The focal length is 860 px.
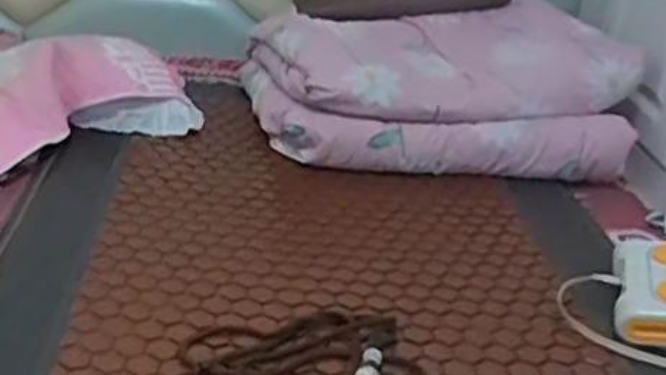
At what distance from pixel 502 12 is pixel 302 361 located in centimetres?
94.7

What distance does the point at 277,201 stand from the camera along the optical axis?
117.9 cm

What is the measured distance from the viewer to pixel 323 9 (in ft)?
5.154

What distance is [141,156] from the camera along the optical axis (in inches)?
48.80

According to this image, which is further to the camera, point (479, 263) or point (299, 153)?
point (299, 153)

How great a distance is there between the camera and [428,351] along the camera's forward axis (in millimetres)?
917

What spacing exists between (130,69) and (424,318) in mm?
642

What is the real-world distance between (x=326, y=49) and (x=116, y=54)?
340 millimetres

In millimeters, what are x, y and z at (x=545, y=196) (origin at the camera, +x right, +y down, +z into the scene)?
(323, 14, 1333)

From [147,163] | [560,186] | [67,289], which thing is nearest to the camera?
[67,289]

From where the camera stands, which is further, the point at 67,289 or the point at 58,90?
the point at 58,90

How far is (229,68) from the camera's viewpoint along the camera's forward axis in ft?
5.643

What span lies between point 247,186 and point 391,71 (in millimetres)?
278

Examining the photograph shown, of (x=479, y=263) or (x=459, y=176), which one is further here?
(x=459, y=176)

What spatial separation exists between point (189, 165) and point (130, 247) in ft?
0.879

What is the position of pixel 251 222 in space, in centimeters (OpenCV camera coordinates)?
(-10.7, 4.6, 111.7)

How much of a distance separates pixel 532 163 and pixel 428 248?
1.114 ft

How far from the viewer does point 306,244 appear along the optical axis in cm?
108.1

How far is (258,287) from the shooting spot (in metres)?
0.973

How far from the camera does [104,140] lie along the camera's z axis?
4.247 ft

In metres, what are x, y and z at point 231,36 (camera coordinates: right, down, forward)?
(-0.207, -0.307, 1.733)

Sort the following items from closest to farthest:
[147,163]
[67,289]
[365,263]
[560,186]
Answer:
[67,289] → [365,263] → [147,163] → [560,186]

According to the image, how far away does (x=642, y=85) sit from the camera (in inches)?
55.20
